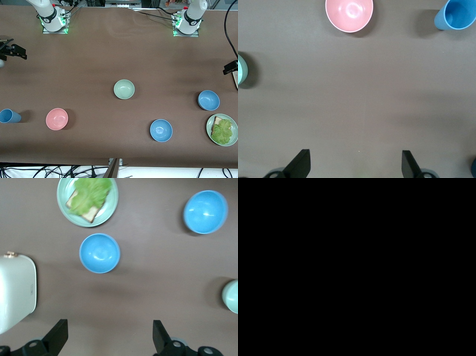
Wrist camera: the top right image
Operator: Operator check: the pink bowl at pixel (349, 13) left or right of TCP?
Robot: Easy: left.
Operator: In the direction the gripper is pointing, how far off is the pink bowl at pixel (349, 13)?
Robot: Roughly 34.7 cm.
